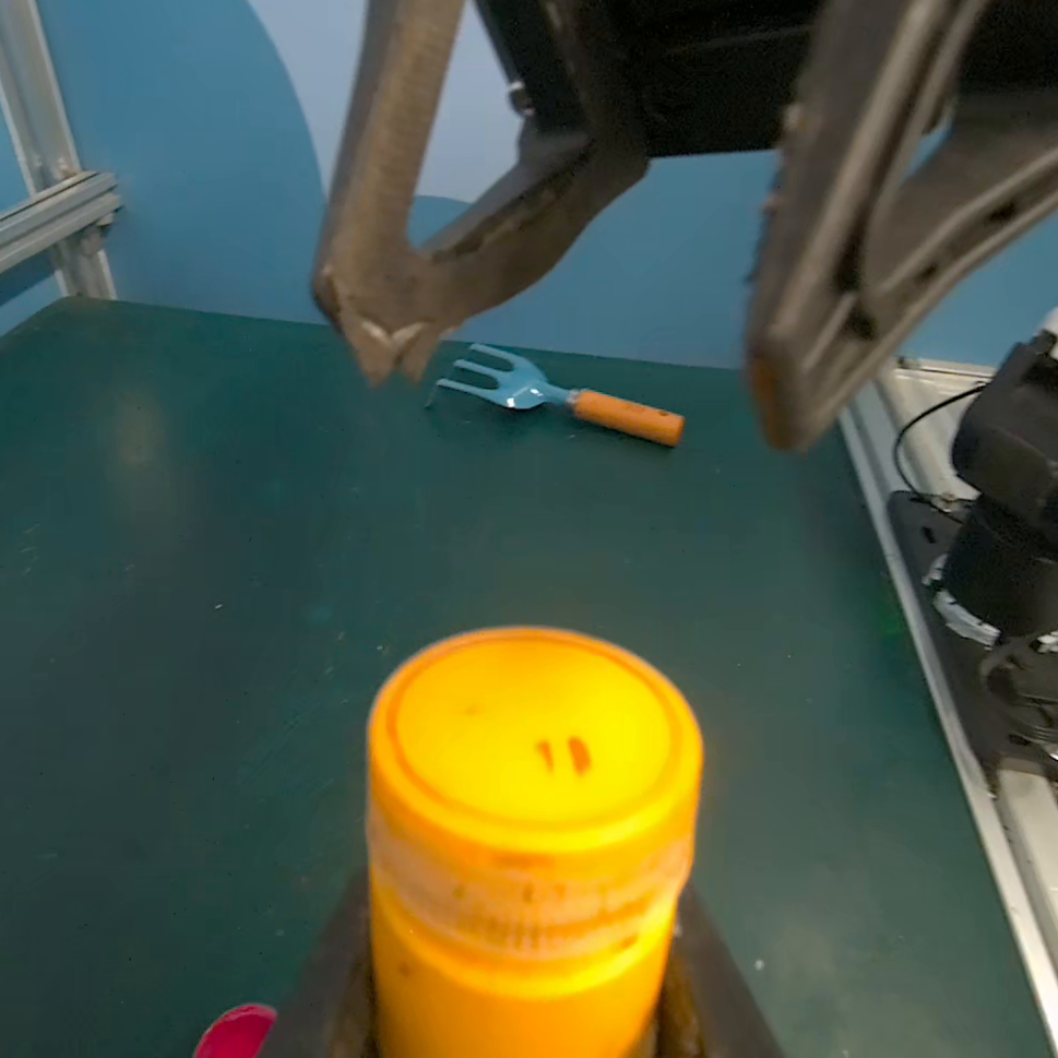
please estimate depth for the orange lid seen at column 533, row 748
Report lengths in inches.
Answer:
2.7 inches
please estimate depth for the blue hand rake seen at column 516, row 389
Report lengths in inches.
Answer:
21.8 inches
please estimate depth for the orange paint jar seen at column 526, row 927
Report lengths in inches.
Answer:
2.4 inches
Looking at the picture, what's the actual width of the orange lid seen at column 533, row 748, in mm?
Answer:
29 millimetres
